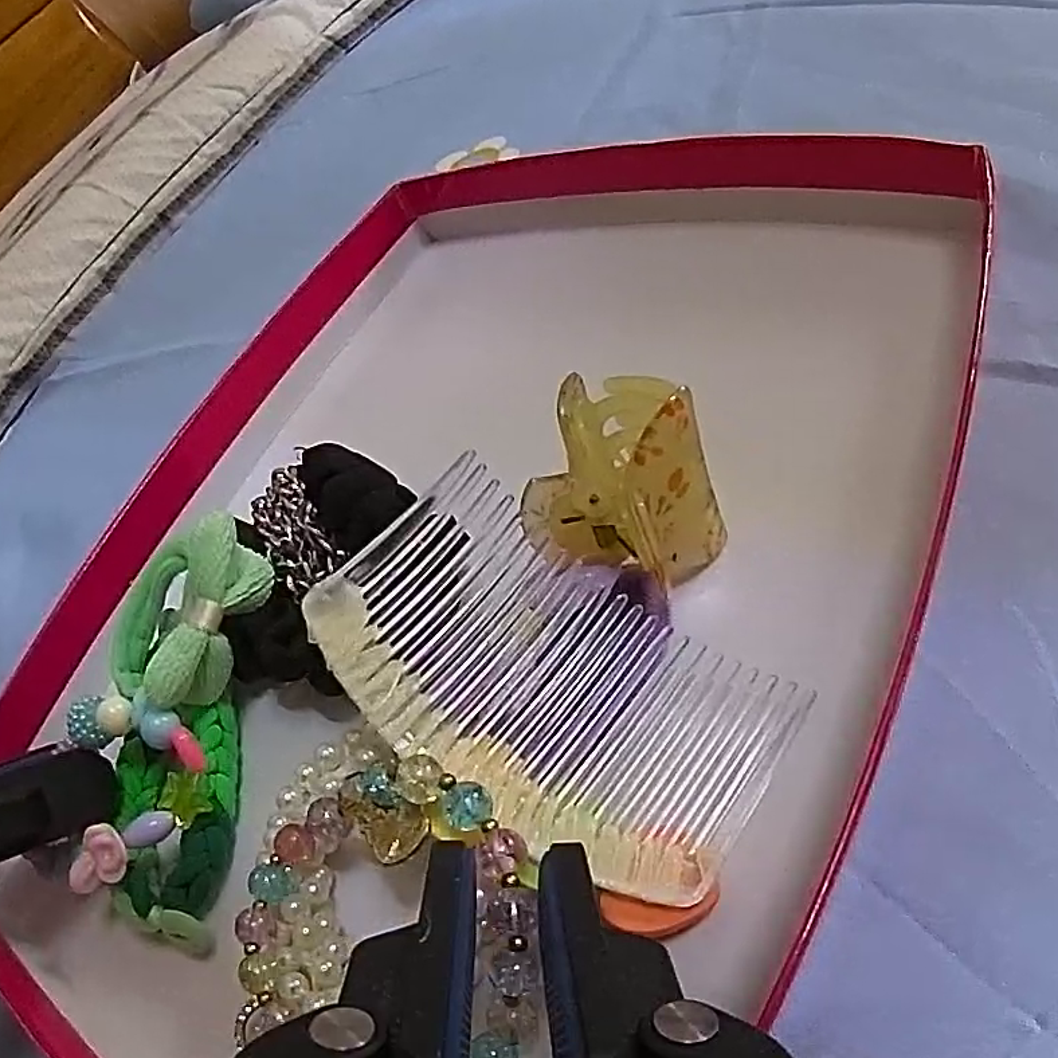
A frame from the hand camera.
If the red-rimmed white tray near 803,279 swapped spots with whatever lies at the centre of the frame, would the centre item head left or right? right
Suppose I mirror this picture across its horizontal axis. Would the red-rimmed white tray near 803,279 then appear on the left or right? right
